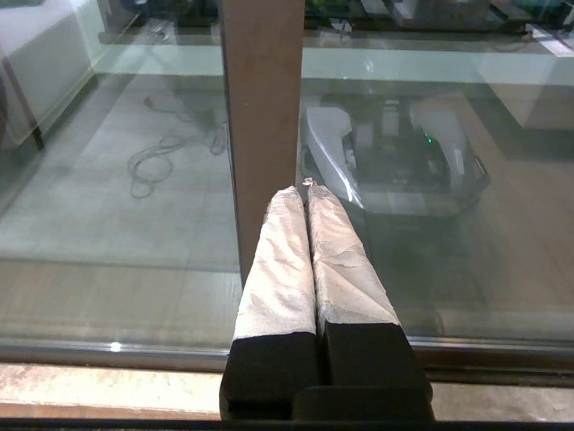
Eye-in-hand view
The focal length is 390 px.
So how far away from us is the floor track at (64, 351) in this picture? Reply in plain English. Maybe 92.1 cm.
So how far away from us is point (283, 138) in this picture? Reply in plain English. Maybe 46.3 cm.
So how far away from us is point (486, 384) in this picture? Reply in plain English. Maybe 97.8 cm.
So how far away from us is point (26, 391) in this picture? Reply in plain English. Maybe 88.8 cm.
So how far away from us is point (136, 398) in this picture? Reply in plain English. Maybe 88.4 cm.
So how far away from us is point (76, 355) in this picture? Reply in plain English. Maybe 92.4 cm.
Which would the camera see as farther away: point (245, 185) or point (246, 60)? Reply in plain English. Point (245, 185) sits farther back.
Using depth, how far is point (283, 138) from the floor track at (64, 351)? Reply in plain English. 83.1 cm or so.
